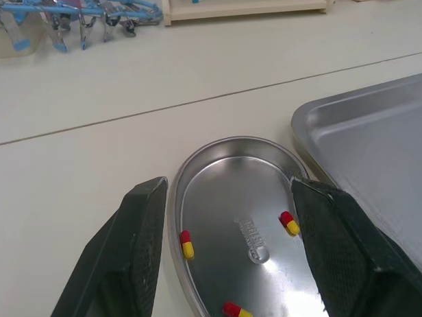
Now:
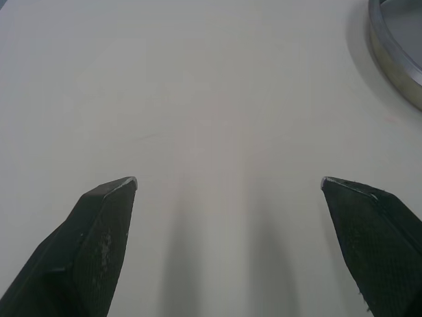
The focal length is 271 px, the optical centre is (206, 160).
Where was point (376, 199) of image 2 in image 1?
on the gripper
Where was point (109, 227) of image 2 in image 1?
on the gripper
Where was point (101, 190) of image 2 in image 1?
on the gripper
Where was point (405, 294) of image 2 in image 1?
on the gripper
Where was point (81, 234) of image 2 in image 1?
on the gripper
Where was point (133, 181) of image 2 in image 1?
on the gripper
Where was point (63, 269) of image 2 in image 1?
on the gripper
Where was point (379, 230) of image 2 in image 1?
on the gripper
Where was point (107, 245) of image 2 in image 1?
on the gripper
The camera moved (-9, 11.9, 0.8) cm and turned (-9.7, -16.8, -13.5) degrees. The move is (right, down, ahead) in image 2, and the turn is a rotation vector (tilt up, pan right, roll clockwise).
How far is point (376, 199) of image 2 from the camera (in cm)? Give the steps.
Same point in image 1: it moves with the camera, so can't triangulate
Depth by eye ≈ 7.3 cm
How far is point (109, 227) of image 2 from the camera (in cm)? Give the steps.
Same point in image 1: it moves with the camera, so can't triangulate
Depth by eye ≈ 7.3 cm
